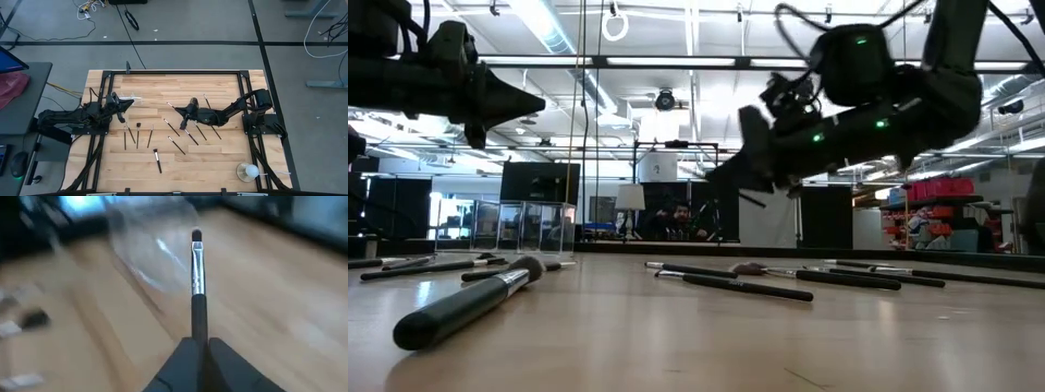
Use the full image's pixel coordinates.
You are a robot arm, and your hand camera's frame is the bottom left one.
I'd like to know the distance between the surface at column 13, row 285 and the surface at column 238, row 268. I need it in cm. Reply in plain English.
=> In the real scene, the surface at column 13, row 285 and the surface at column 238, row 268 are separated by 28.1 cm, point to point.
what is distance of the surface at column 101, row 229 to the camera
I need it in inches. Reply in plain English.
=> Relative to the camera, the surface at column 101, row 229 sits at a depth of 20.2 in.
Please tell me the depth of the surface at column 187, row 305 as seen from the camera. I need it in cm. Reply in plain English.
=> The surface at column 187, row 305 sits 31.8 cm from the camera.
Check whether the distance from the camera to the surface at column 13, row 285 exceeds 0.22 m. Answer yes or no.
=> Yes
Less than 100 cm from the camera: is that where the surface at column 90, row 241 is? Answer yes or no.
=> Yes
